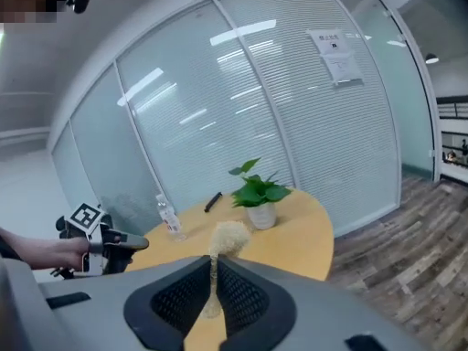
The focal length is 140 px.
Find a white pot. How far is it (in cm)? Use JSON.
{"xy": [263, 216], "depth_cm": 42.1}
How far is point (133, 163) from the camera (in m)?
1.239
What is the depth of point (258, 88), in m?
0.842
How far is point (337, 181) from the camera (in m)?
0.893
